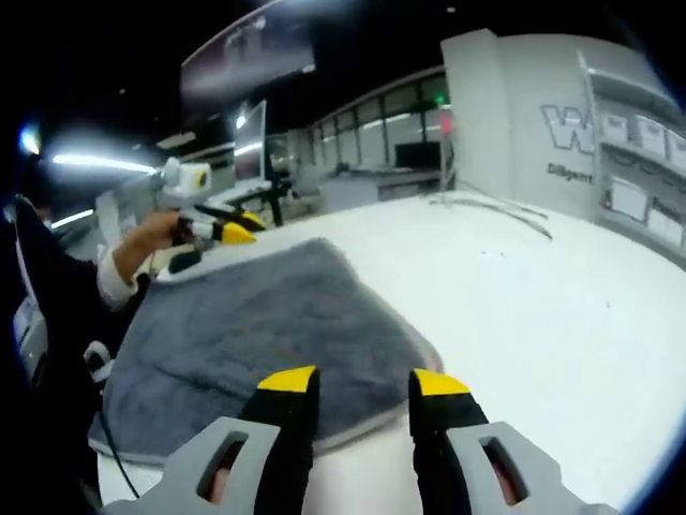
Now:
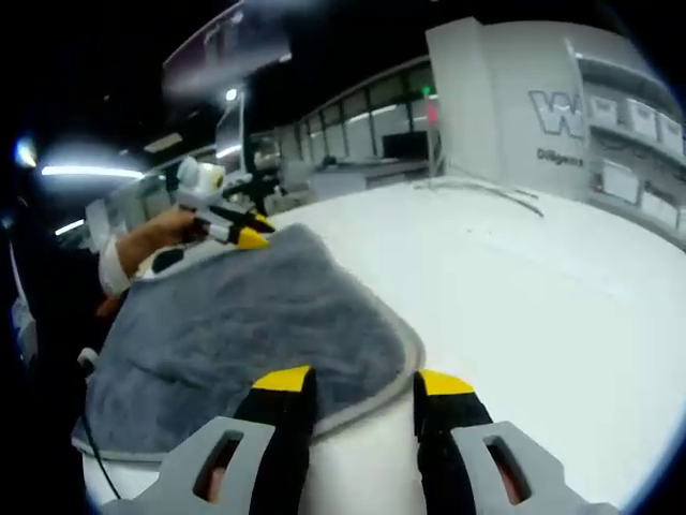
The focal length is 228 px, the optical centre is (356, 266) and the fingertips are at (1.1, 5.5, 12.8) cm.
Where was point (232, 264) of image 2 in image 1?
[254, 272]
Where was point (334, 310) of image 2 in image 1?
[358, 324]
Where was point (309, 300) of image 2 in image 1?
[331, 313]
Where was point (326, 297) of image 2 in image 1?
[349, 311]
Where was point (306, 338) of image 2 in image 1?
[327, 349]
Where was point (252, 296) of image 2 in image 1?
[273, 305]
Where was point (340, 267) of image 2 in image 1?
[362, 282]
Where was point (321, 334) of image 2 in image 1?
[343, 346]
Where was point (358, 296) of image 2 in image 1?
[380, 312]
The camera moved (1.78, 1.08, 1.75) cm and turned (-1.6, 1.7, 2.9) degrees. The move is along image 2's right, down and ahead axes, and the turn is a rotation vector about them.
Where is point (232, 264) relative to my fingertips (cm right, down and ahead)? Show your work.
Match in image 1: (254, 272)
Lens distortion: too large to triangulate
Depth ~ 28.7 cm
Right of the camera ~ -17.6 cm
Down from the camera ~ -0.3 cm
From the fingertips = (right, down, depth) - fingertips = (-17.6, -0.3, 28.7) - (1.1, 5.5, 12.8) = (-18.7, -5.8, 15.9) cm
Between the fingers? no
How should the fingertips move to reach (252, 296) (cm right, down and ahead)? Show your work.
Match in image 1: (273, 305)
Lens distortion: too large to triangulate
Depth ~ 21.2 cm
Right of the camera ~ -10.6 cm
Down from the camera ~ 3.0 cm
From the fingertips = (right, down, depth) - fingertips = (-10.6, 3.0, 21.2) - (1.1, 5.5, 12.8) = (-11.7, -2.5, 8.4) cm
Between the fingers? no
